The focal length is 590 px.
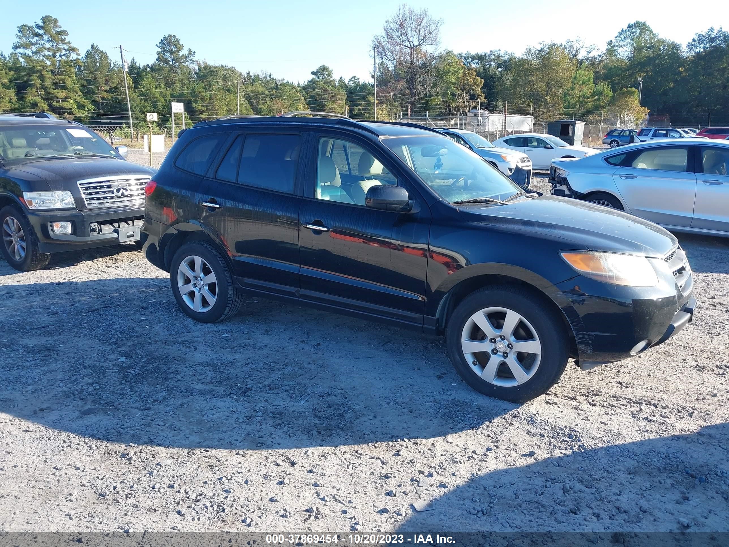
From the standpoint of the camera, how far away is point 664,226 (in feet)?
29.5

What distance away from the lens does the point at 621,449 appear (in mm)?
3486

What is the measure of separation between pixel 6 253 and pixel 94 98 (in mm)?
44666

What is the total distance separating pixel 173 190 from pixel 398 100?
54851 millimetres

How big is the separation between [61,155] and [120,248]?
1583 millimetres

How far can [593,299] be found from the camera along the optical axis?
3.67 metres

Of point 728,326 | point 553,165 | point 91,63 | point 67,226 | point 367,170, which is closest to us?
point 367,170

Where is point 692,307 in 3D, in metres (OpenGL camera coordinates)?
(2.33, -0.24, -4.17)

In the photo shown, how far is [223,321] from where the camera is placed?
566 cm

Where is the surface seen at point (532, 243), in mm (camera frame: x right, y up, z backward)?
(1095, 193, -3840)

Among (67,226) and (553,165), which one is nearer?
(67,226)

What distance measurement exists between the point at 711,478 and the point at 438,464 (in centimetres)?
146

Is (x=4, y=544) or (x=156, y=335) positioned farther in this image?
(x=156, y=335)

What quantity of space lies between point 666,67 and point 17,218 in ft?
264

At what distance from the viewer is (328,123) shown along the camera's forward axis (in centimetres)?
493

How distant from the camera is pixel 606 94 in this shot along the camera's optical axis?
66188 millimetres

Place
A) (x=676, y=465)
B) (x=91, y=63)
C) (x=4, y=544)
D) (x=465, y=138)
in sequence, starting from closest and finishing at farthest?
(x=4, y=544), (x=676, y=465), (x=465, y=138), (x=91, y=63)

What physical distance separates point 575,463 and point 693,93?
78.2 m

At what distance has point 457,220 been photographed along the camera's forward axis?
415 cm

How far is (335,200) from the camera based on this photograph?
4.70 meters

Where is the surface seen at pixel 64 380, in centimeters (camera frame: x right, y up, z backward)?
(-228, -82, -446)

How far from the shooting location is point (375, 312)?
14.9 ft

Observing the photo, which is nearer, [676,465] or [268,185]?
[676,465]
